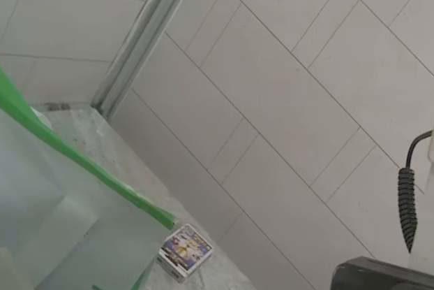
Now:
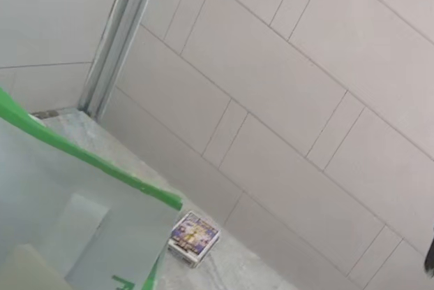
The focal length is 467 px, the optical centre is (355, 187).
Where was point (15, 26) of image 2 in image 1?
[40, 17]
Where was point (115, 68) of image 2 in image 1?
[133, 71]
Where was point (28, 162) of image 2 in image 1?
[24, 159]
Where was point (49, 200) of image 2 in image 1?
[40, 200]
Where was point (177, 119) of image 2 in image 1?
[186, 130]
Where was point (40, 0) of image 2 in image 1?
out of view
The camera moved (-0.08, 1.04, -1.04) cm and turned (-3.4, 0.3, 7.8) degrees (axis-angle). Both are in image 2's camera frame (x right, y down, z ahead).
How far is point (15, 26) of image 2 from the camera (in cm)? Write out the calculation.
Match in image 1: (40, 17)
Lens distortion: small, but non-square pixels can throw off triangulation
Depth ~ 62.7 cm
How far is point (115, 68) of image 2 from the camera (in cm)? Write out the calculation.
Match in image 1: (133, 71)
Lens distortion: small, but non-square pixels can throw off triangulation
Depth ~ 80.8 cm
